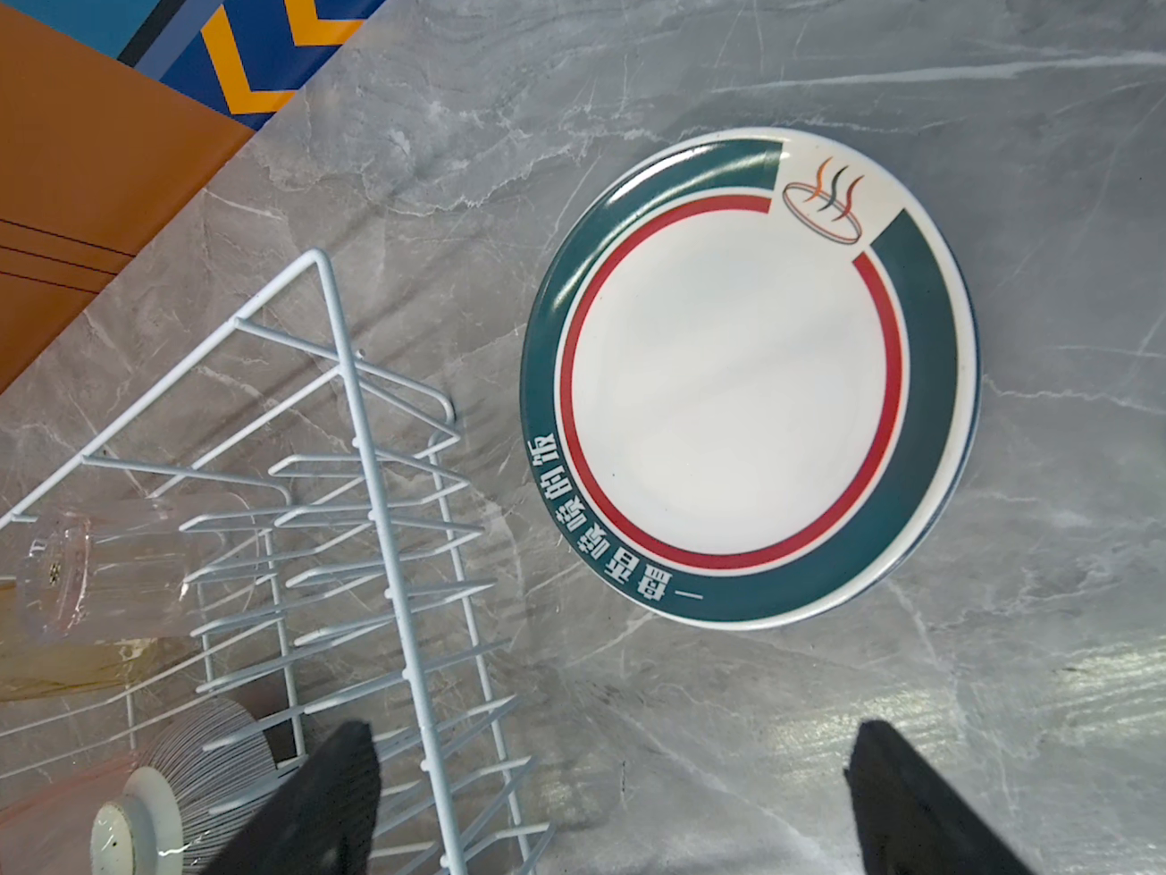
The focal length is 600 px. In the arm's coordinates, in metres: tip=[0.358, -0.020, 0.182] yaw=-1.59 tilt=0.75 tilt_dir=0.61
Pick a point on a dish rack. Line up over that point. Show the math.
Dish rack: pixel (324, 527)
Spot straight below the gripper: (799, 602)
Offset right in the picture ~ -0.307 m
Offset up in the picture ~ 0.013 m
Picture right, in the arm's axes = (cos(yaw), sin(yaw)) = (cos(-1.59), sin(-1.59)) = (-0.019, -1.000)
Picture up, in the arm's axes = (-sin(yaw), cos(yaw)) = (1.000, -0.019)
Move = offset right * picture right + offset up * picture up = -0.307 * (-0.019, -1.000) + 0.013 * (1.000, -0.019) = (0.019, 0.307) m
New position = tip + move = (0.358, -0.020) + (0.019, 0.307) = (0.377, 0.287) m
Length of the move = sqrt(0.019**2 + 0.307**2) = 0.308 m
Lined up before moving (within 0.02 m)? 0.308 >= 0.02, so no
